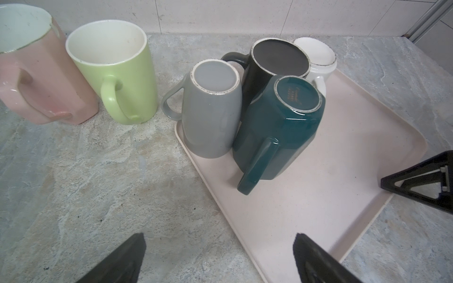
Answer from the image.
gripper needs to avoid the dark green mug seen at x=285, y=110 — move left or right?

left

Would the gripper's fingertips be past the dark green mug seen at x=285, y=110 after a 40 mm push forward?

No.

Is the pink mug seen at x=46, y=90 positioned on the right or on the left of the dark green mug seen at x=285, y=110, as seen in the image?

left

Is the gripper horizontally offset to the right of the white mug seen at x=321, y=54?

No.

